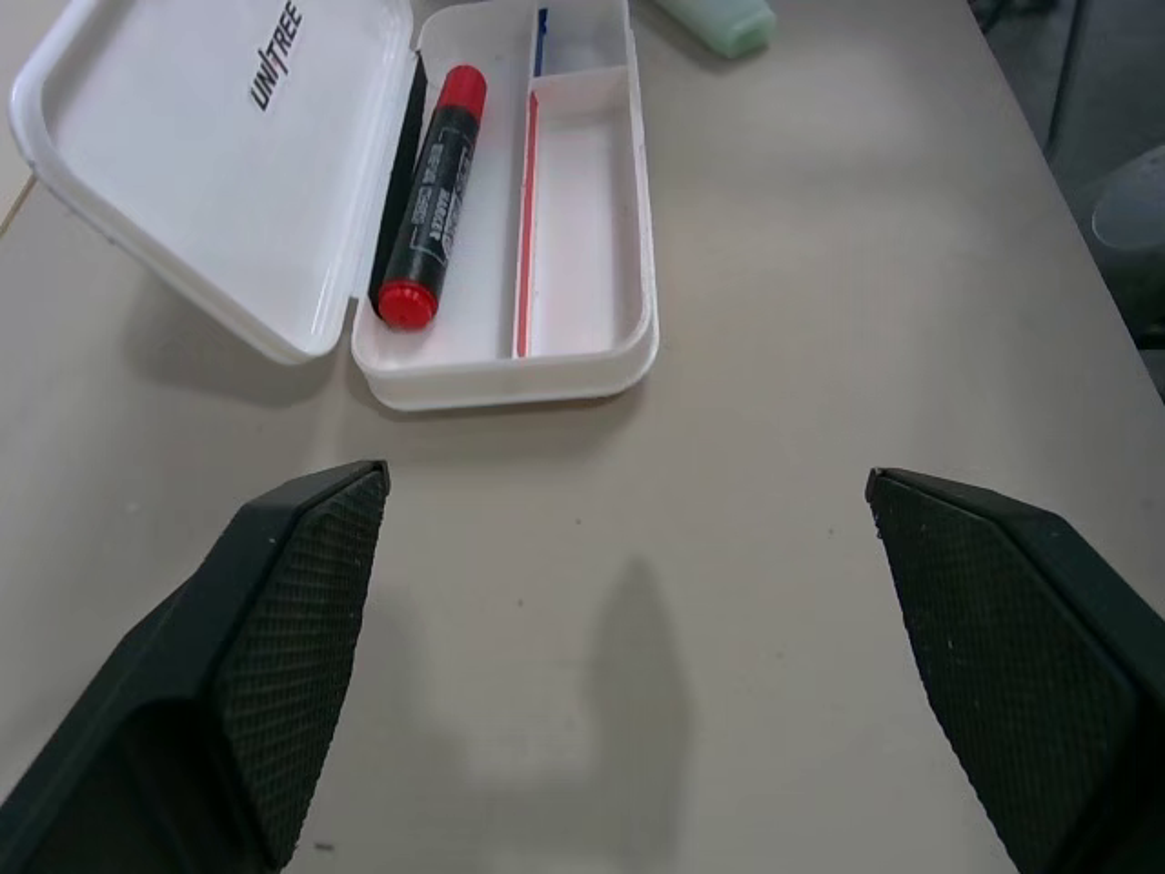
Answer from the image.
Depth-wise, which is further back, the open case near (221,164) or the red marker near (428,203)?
red marker
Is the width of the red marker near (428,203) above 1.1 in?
no
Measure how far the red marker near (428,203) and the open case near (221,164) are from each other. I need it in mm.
61
